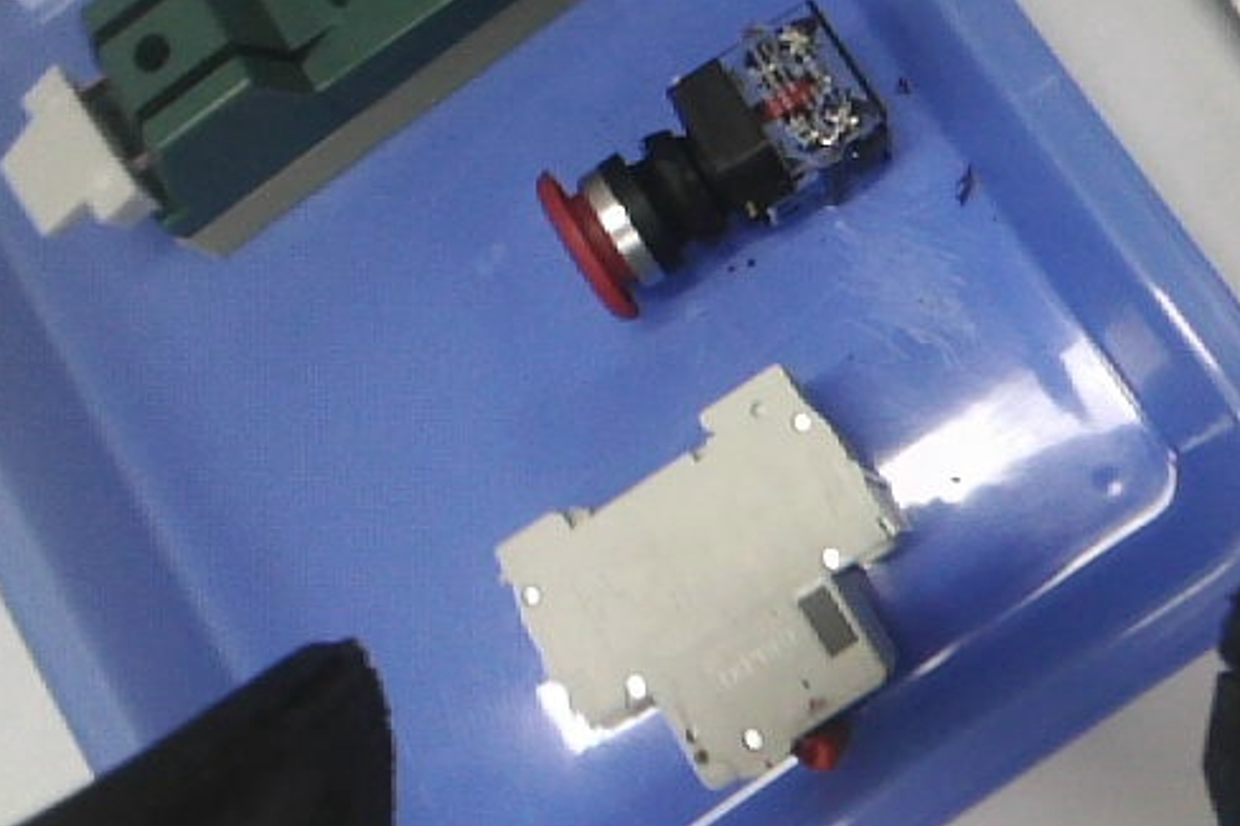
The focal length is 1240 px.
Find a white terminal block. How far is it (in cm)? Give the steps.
Location: (707, 613)
Edges: (648, 476), (814, 729)
Span in the image = √((814 - 648)² + (729 - 476)²) = 303 px
Physical span ≈ 6.1 cm
Distance from the camera = focal length · physical span / span in the image = 1240 · 6.1 / 303 = 25.0 cm
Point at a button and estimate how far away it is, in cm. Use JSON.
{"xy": [707, 156], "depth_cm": 27.0}
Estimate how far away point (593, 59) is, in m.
0.308
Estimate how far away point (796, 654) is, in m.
0.250
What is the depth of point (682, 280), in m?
0.298
